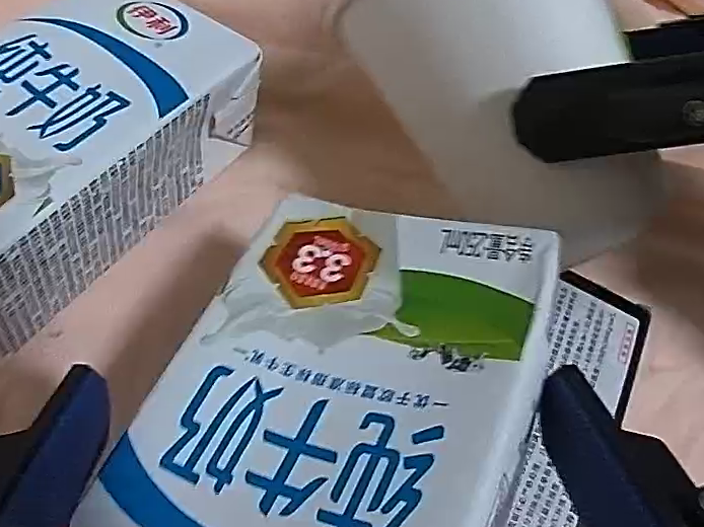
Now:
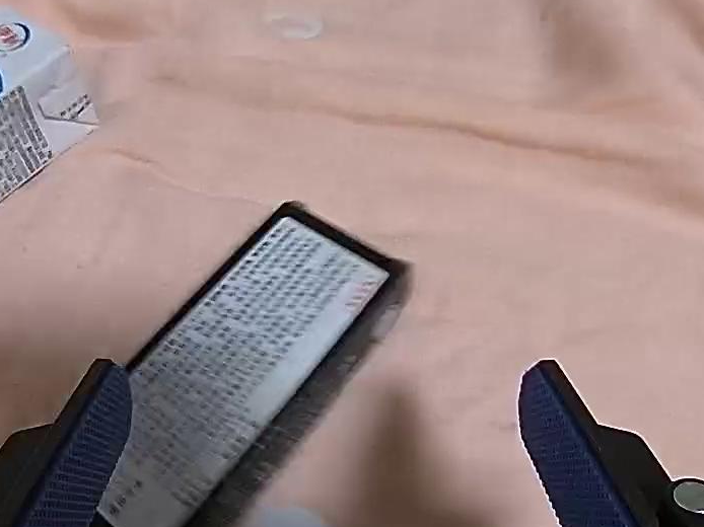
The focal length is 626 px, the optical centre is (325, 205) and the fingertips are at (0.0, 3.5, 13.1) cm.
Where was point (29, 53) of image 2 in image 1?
[199, 48]
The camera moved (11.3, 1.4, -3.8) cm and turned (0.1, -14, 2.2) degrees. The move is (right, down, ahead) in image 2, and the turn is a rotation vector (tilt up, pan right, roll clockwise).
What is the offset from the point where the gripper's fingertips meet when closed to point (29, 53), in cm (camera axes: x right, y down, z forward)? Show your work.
Match in image 1: (199, 48)
Lens distortion: too large to triangulate
Estimated depth ~ 20.5 cm
Right of the camera ~ -10.8 cm
Down from the camera ~ -5.5 cm
Offset = (right, down, depth) - fingertips = (-10.8, -5.5, 20.5) - (0.0, 3.5, 13.1) = (-10.8, -9.0, 7.4) cm
Is that point where the fingertips would close? no
